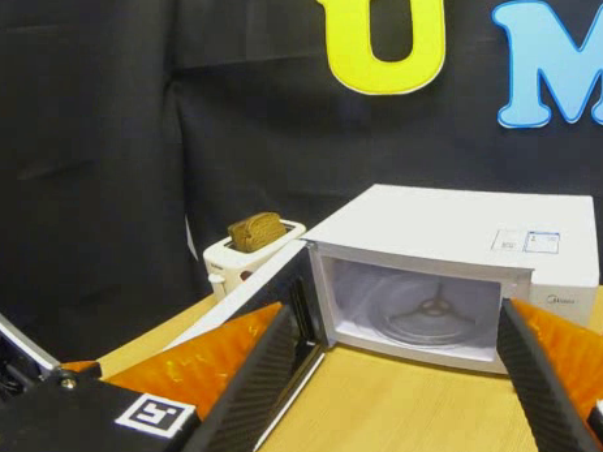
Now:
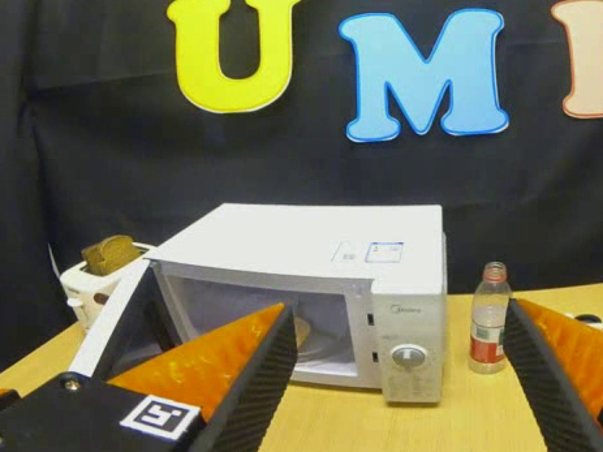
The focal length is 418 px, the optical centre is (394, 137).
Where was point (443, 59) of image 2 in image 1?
[595, 48]
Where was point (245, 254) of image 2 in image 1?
[399, 238]
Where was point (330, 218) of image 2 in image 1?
[485, 205]
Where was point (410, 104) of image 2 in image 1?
[562, 92]
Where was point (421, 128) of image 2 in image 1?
[571, 116]
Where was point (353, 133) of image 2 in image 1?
[505, 119]
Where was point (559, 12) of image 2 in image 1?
out of view
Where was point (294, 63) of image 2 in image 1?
[447, 47]
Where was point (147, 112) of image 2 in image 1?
[294, 93]
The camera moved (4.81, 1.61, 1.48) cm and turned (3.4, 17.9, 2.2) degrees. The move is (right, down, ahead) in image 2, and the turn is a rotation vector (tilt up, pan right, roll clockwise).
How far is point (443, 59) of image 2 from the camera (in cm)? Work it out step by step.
Match in image 1: (595, 48)
Lens distortion: too large to triangulate
Depth ≈ 85.3 cm
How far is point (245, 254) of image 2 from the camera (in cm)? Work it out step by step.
Match in image 1: (399, 238)
Lens distortion: too large to triangulate
Depth ≈ 51.0 cm
